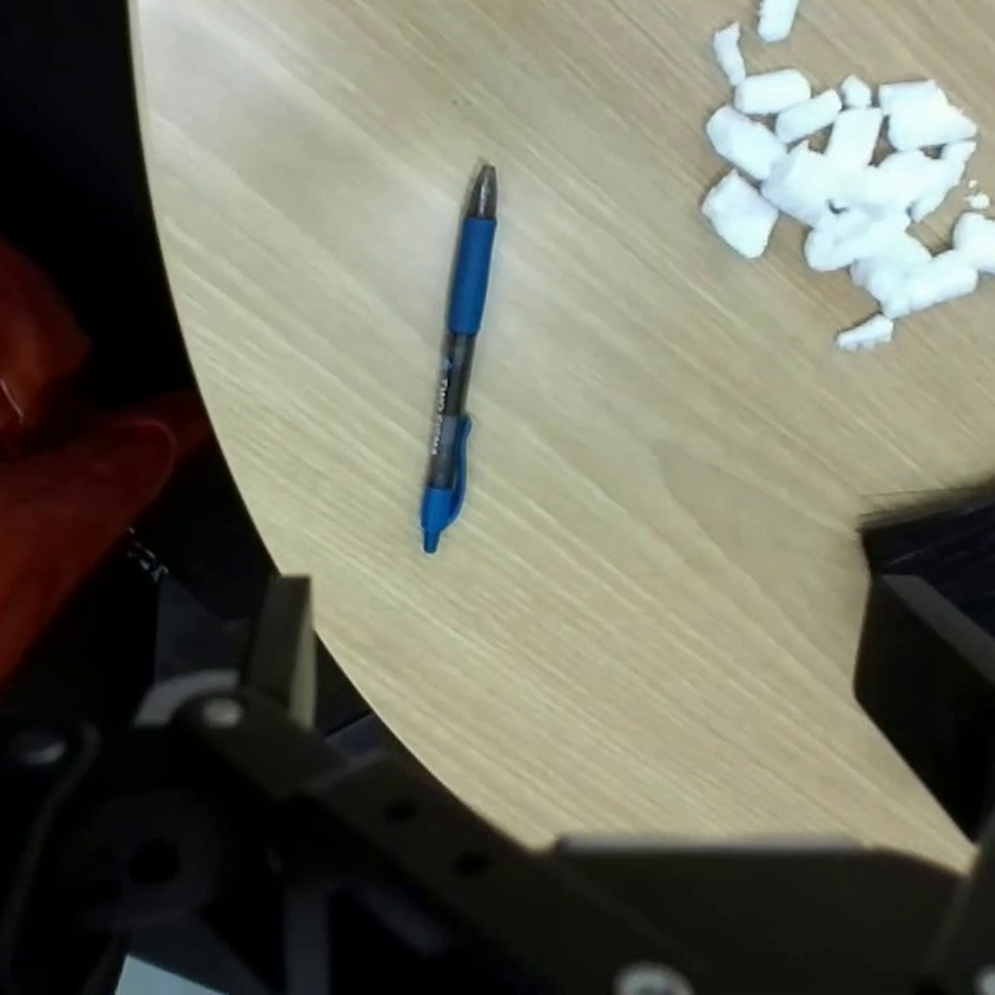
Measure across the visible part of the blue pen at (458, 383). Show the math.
True size ≈ 13.6 cm
Opposite edges: (437, 546), (487, 165)
Size in pixels = √((487 - 437)² + (546 - 165)²) = 384 px
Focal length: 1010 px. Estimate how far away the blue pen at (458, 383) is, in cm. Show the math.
Distance = focal length · true size / size in pixels = 1010 · 13.6 / 384 = 35.8 cm
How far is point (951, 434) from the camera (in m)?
0.384
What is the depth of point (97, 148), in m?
0.548
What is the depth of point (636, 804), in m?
0.460
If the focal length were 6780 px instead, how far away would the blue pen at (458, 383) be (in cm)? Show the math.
Distance = focal length · true size / size in pixels = 6780 · 13.6 / 384 = 240.1 cm
